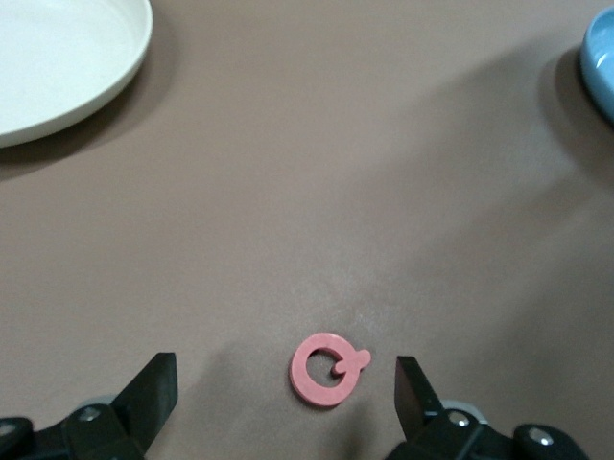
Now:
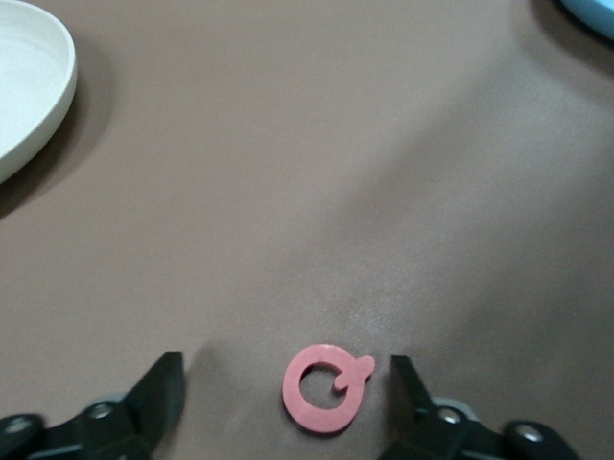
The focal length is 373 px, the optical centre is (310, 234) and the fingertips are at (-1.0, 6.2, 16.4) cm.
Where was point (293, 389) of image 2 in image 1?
[300, 365]
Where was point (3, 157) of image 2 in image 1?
[65, 114]
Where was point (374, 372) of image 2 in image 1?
[369, 365]
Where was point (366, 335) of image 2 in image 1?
[366, 334]
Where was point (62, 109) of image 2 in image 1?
[127, 78]
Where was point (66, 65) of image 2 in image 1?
[142, 36]
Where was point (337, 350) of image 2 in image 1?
[341, 340]
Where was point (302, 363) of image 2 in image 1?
[311, 345]
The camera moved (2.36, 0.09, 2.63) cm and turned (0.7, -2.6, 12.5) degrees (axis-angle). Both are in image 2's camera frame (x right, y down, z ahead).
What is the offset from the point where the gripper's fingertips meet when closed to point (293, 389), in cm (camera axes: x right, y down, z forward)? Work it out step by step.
Match in image 1: (300, 365)
Lens distortion: small
Corrected for the turn = (300, 365) rotated by (-0.7, 2.6, -12.5) degrees = (346, 368)
Disparity in x = 346 - 293 = 53 px
Pixels from centre = 346 - 310 = 36 px
Depth = (focal length * move right - pixels from centre * move ahead) / disparity = (373 * 2.36 - 36 * 2.63) / 53 = (880.28 - 94.68) / 53 = 785.6 / 53 = 14.8 cm
Right of the camera = (x - centre x) * depth / focal length = (293 - 310) * 14.8 / 373 = -0.7 cm
Down from the camera = (y - centre y) * depth / focal length = (389 - 234) * 14.8 / 373 = 6.2 cm
From the fingertips = (right, down, depth) - fingertips = (-0.7, 6.2, 14.8) - (-1.0, 6.2, 16.4) = (0.3, 0.0, -1.6) cm
Between the fingers? yes
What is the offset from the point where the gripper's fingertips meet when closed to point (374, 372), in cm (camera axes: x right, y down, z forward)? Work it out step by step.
Match in image 1: (369, 365)
Lens distortion: small
Corrected for the turn = (369, 365) rotated by (-0.7, 2.6, -12.5) degrees = (415, 353)
Disparity in x = 415 - 374 = 41 px
Pixels from centre = 415 - 310 = 105 px
Depth = (focal length * move right - pixels from centre * move ahead) / disparity = (373 * 2.36 - 105 * 2.63) / 41 = (880.28 - 276.15) / 41 = 604.13 / 41 = 14.7 cm
Right of the camera = (x - centre x) * depth / focal length = (374 - 310) * 14.7 / 373 = 2.5 cm
Down from the camera = (y - centre y) * depth / focal length = (372 - 234) * 14.7 / 373 = 5.4 cm
From the fingertips = (right, down, depth) - fingertips = (2.5, 5.4, 14.7) - (-1.0, 6.2, 16.4) = (3.5, -0.8, -1.7) cm
Between the fingers? maybe
